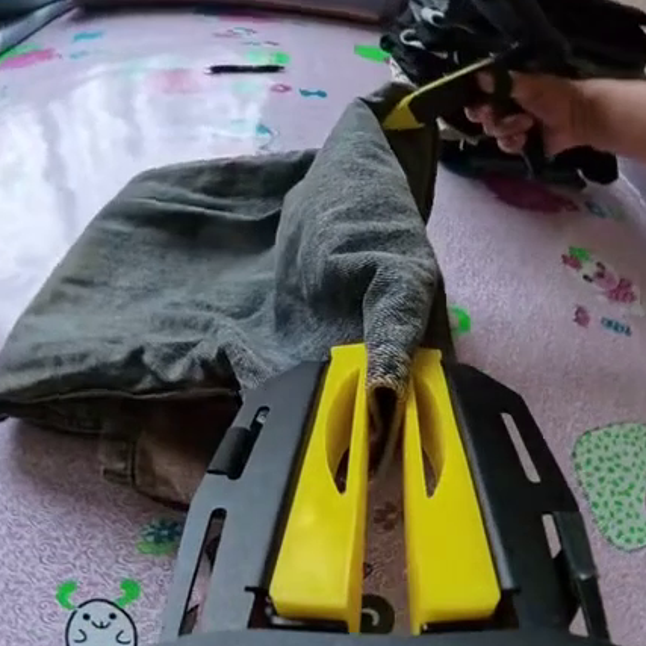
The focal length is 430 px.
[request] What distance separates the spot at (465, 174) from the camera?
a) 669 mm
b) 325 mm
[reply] a
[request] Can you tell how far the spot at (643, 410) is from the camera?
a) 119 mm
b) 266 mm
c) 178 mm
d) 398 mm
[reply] d
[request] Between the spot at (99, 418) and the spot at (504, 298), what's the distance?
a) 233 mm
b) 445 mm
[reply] b
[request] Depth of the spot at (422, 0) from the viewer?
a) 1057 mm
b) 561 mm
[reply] b
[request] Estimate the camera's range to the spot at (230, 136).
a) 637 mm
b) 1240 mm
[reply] a
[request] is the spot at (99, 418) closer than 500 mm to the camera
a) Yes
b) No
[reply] a
